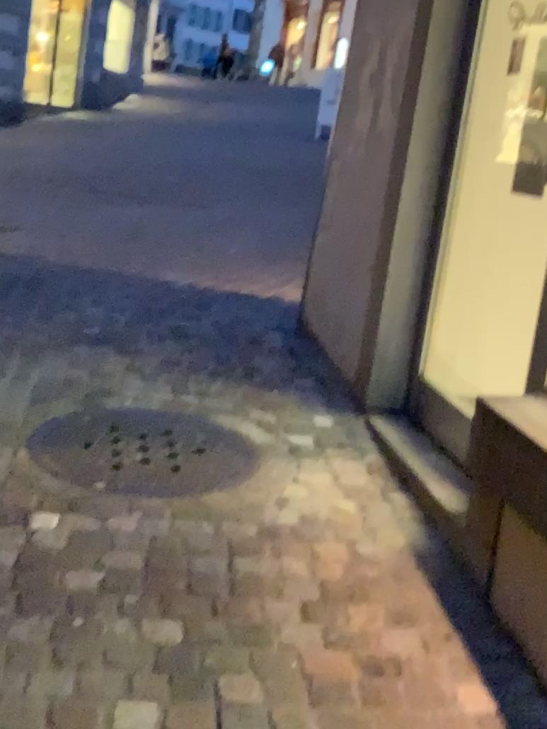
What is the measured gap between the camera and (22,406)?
147 inches

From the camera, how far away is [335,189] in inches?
183

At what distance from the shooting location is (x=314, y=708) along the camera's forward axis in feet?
7.57

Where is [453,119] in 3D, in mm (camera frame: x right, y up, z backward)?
(606, 829, -3839)

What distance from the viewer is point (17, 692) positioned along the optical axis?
225 cm

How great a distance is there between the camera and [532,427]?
2.66 metres

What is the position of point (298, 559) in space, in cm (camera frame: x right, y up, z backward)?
(6, -50, -295)

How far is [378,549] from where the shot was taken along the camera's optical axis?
3072 mm

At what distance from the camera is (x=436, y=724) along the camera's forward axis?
2315 mm

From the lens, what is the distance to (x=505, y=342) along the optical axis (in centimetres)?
411

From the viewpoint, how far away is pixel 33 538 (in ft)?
9.48

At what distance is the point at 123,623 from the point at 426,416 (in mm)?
1698

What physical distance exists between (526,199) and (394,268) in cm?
50

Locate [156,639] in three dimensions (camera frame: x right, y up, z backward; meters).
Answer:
(-0.26, -0.59, -2.49)

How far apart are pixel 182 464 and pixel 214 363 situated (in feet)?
3.44
